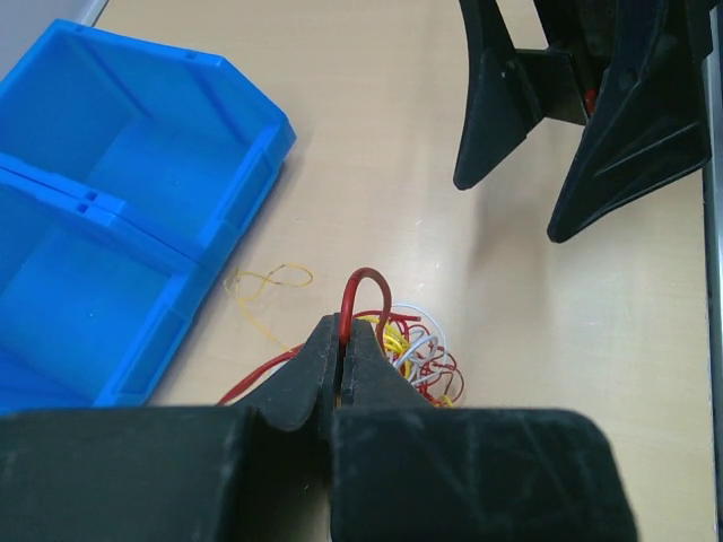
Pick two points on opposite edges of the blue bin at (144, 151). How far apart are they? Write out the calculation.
Actual size ≈ 29.7 cm
Edge pixels: (147, 43), (147, 396)
Size in the image = 396 − 43 = 353 px
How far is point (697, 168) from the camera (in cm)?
21.5
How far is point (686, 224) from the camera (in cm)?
34.8
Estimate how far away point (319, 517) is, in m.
0.075
